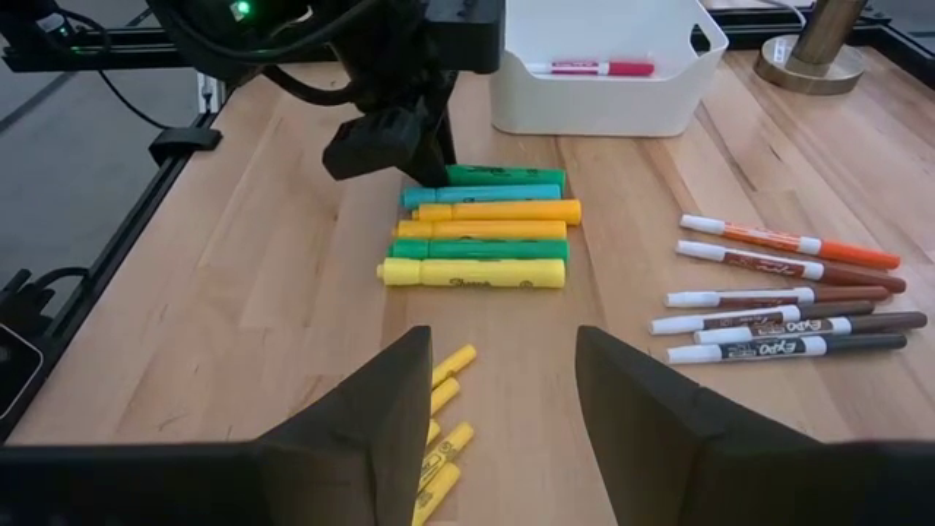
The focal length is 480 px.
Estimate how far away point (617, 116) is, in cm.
41.0
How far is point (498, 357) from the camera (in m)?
0.277
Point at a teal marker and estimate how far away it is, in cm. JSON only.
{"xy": [528, 192], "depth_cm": 35.3}
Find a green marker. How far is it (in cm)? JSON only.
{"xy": [414, 249], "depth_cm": 31.7}
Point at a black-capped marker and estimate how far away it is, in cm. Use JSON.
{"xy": [813, 345], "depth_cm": 26.6}
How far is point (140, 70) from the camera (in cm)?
54.9
